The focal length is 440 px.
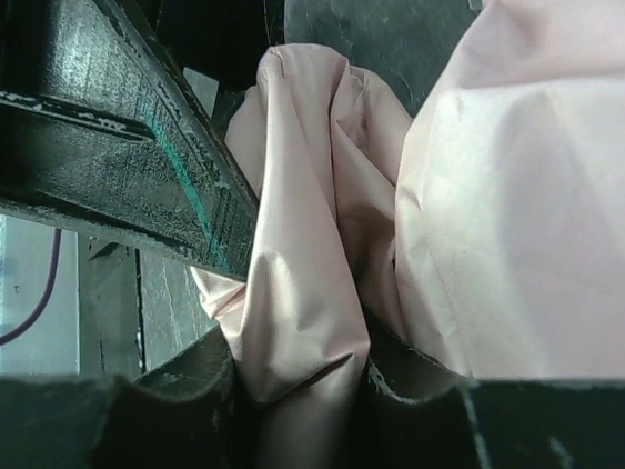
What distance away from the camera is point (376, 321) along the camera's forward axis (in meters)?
0.109

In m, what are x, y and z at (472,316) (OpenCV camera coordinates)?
(0.040, 0.021, 0.109)

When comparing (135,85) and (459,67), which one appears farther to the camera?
(459,67)

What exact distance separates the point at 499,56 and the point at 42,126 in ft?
0.404

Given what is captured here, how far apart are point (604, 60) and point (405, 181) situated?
5.9cm

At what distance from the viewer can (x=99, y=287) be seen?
35.5 cm

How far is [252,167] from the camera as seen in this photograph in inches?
4.46

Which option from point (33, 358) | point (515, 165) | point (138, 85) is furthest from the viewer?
point (33, 358)

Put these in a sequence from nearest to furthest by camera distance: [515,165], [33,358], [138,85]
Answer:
[138,85] → [515,165] → [33,358]

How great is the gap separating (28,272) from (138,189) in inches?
21.96

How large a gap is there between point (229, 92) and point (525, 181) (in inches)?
4.91

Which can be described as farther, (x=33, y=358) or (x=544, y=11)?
(x=33, y=358)

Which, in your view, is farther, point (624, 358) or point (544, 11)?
point (544, 11)

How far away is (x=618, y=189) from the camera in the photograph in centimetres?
10.7

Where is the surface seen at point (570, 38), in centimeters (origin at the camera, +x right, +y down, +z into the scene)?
(7.1, -5.4, 12.1)

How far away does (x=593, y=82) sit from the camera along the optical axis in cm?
11.1

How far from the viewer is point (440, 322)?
11.1cm

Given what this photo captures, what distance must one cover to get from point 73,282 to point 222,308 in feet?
1.191

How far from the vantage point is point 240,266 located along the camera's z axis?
0.300 ft

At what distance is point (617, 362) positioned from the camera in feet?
0.335

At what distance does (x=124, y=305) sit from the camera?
314 mm

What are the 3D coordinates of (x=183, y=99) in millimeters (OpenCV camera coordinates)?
(-26, -28, 89)
